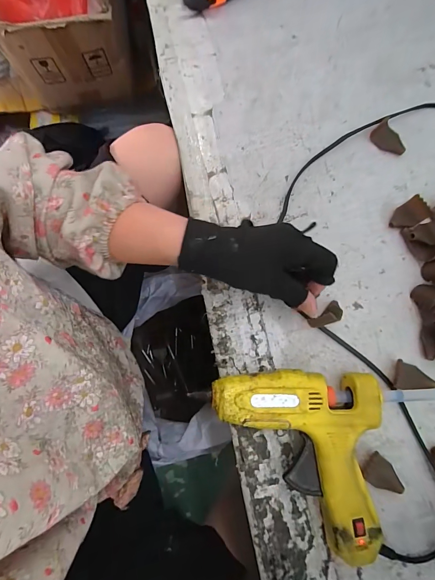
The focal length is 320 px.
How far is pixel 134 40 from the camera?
0.739 m

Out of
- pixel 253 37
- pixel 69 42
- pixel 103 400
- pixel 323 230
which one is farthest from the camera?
pixel 69 42

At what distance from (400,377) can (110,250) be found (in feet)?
1.030

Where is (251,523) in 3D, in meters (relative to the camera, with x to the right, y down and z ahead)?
(0.032, 0.221, 0.301)

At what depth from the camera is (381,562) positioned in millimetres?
302

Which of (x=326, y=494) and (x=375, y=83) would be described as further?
(x=375, y=83)

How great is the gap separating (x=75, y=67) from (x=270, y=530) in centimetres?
79.2

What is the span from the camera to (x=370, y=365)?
0.328 meters

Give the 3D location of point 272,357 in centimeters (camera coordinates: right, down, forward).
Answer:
(5.7, 7.0, 33.0)

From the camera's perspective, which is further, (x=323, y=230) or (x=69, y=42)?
(x=69, y=42)

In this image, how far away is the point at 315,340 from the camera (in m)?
0.337

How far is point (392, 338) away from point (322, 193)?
0.177 metres

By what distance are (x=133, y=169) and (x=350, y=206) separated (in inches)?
9.75

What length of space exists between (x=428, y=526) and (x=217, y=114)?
48.7 centimetres

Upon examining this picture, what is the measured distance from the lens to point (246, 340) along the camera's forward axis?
13.04 inches

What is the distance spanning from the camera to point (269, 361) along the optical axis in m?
0.329

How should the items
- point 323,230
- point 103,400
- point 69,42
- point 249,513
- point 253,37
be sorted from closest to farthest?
point 103,400
point 249,513
point 323,230
point 253,37
point 69,42

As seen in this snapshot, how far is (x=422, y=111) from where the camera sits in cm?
38.0

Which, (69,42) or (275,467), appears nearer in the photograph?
(275,467)

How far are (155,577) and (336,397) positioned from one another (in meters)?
0.259

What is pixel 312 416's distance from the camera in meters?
0.287

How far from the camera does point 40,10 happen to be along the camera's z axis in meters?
0.547

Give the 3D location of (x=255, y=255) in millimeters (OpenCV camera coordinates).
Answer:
(33, -30, 274)
